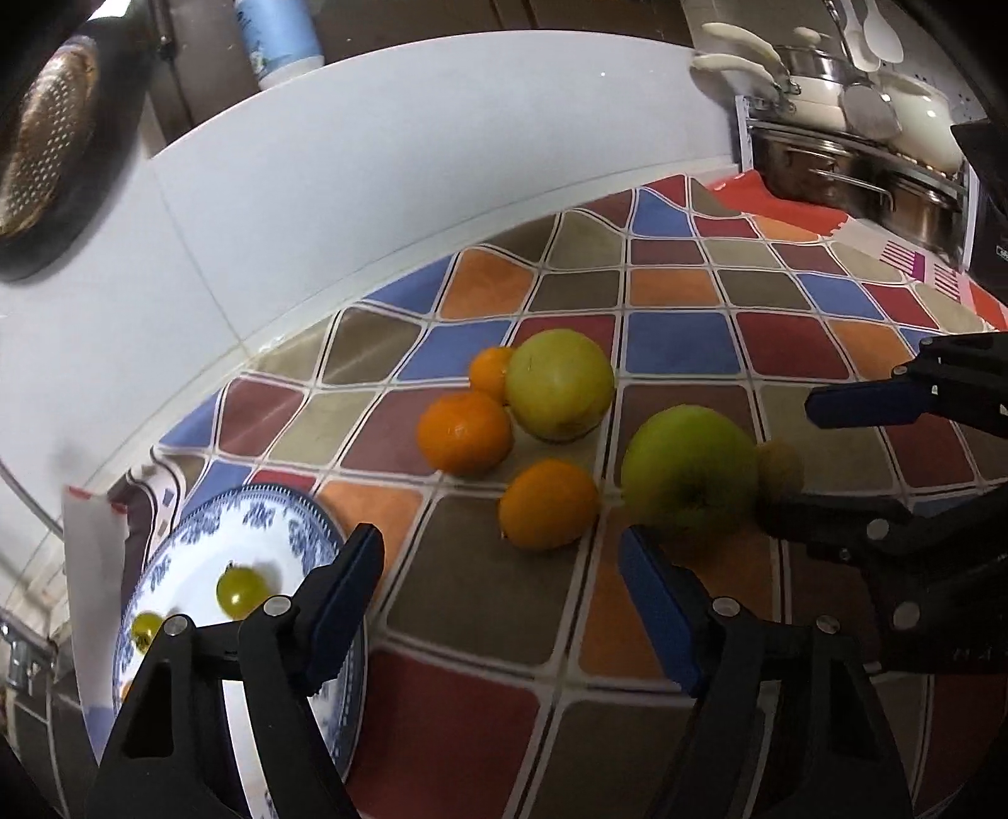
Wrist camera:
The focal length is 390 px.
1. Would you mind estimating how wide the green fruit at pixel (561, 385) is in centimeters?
4.7 cm
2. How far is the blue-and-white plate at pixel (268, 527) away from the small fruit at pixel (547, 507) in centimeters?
15.3 cm
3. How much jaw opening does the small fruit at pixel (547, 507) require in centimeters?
3.7 cm
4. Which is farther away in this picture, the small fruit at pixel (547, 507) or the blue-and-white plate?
the blue-and-white plate
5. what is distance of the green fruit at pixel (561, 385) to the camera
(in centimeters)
15.8 cm
